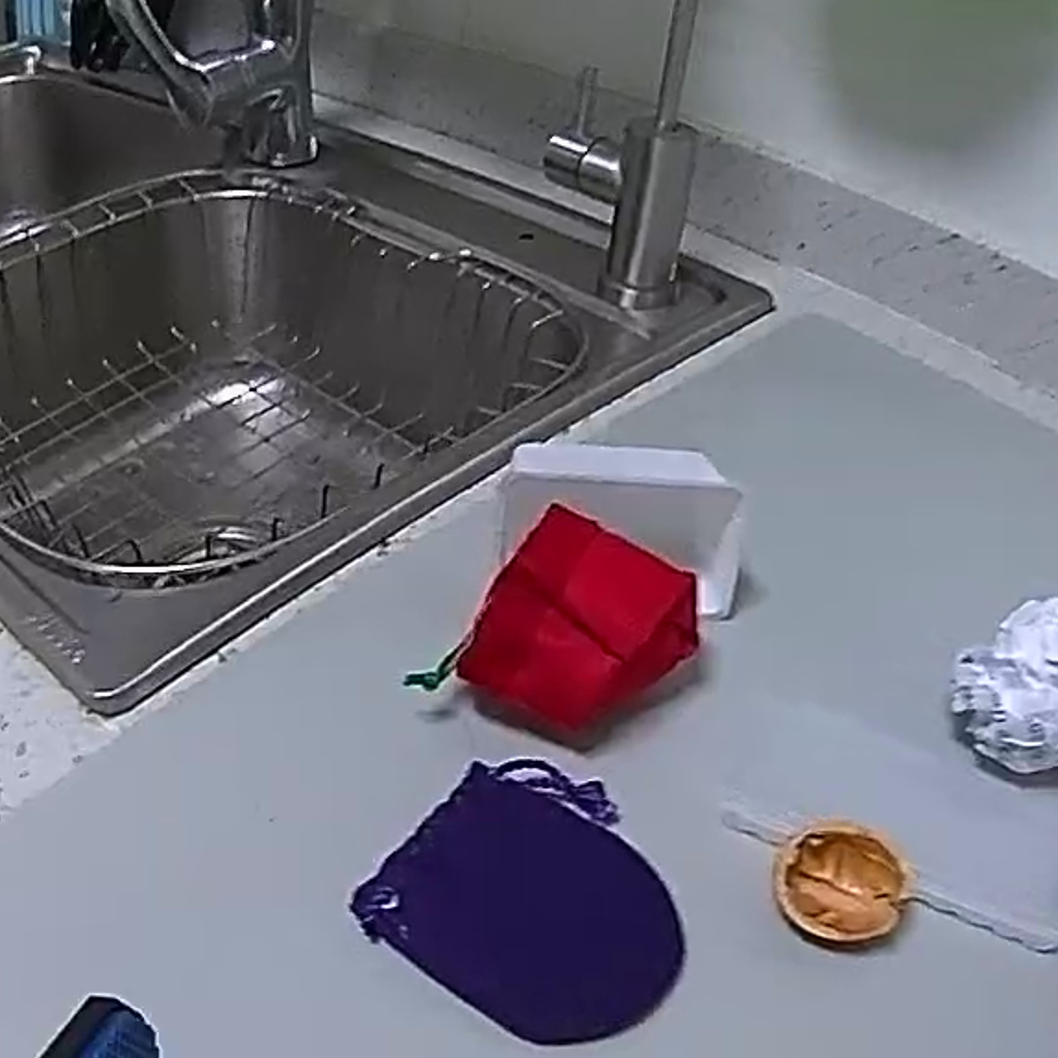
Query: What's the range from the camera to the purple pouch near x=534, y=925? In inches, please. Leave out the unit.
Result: 11.1
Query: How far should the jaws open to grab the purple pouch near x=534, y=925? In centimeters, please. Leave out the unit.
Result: 7.7
